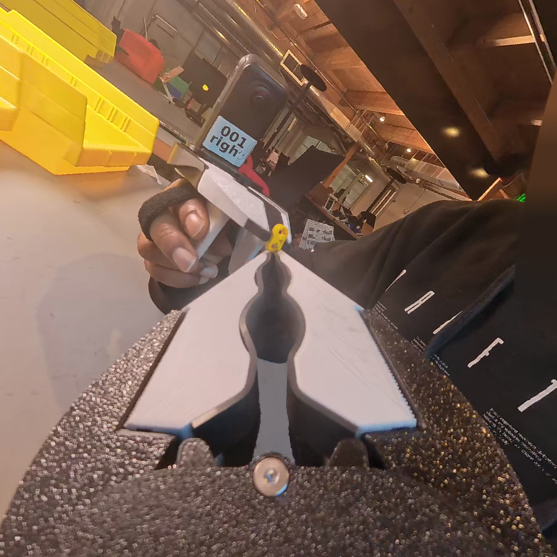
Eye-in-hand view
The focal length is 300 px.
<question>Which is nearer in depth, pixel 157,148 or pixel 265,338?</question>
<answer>pixel 265,338</answer>
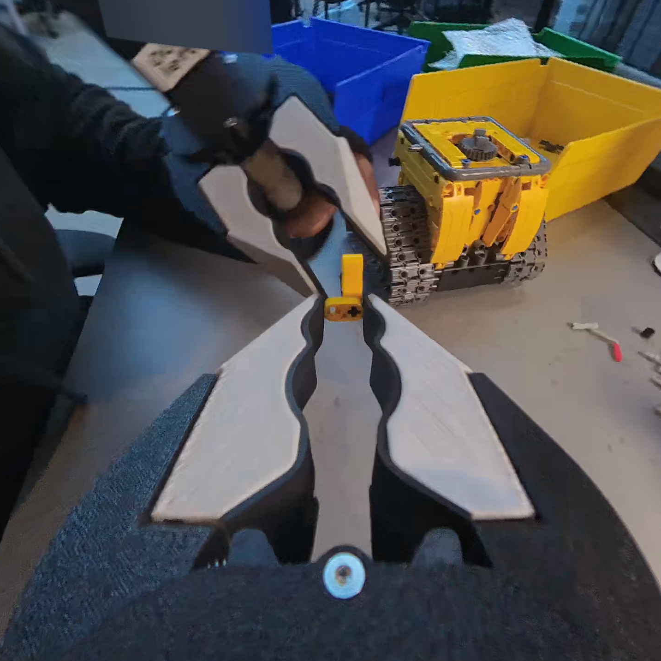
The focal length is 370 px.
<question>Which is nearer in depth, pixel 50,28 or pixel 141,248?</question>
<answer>pixel 141,248</answer>
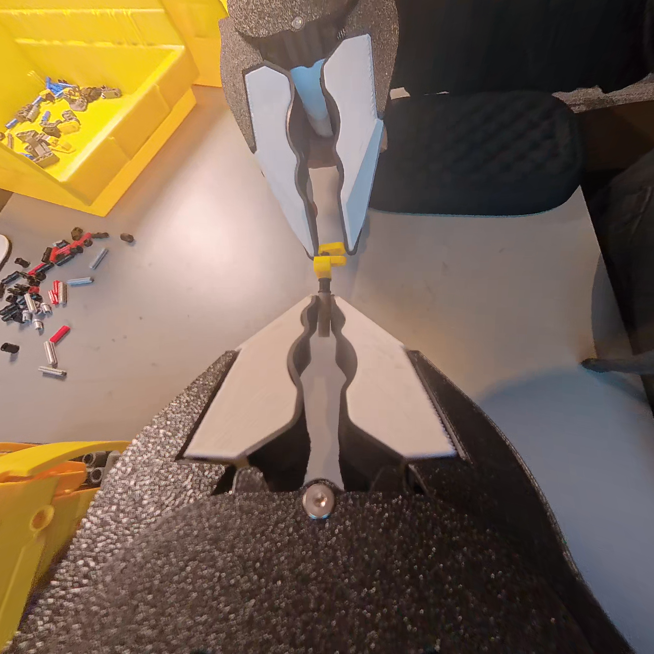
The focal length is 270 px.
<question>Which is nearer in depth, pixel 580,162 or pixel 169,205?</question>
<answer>pixel 580,162</answer>
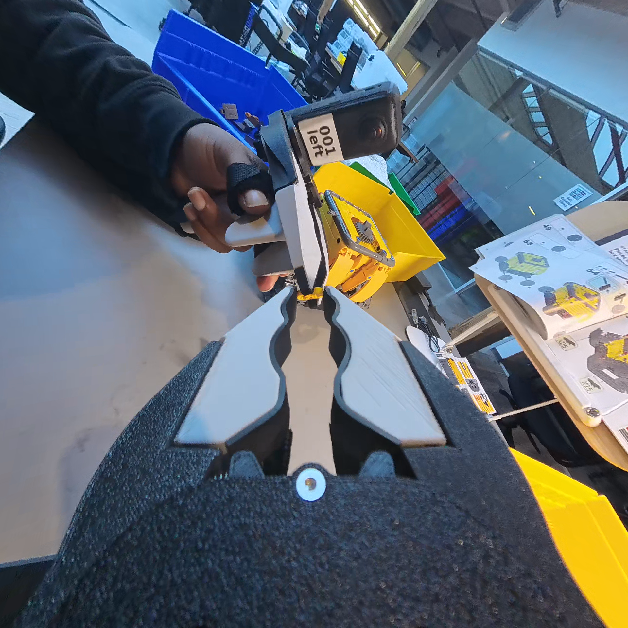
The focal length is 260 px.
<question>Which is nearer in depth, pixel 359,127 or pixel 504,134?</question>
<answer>pixel 359,127</answer>
